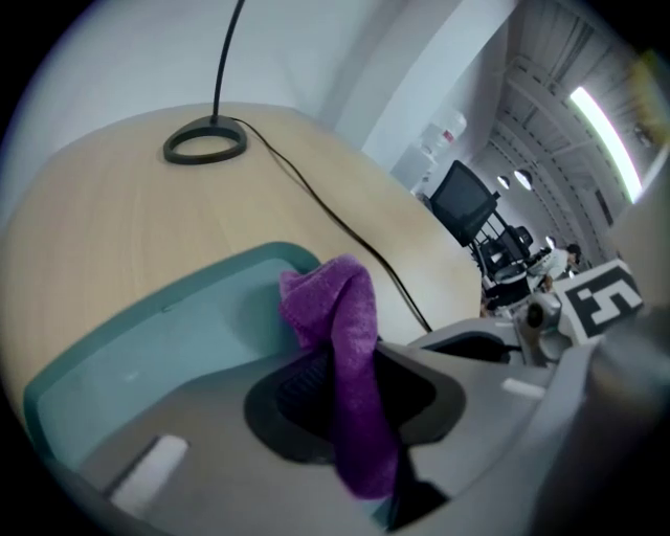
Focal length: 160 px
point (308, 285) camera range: 11.0 centimetres
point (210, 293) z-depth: 9.8 centimetres
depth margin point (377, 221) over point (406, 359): 17.2 centimetres
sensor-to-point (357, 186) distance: 28.1 centimetres
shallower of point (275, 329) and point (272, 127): Point (275, 329)
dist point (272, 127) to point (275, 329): 46.3 centimetres
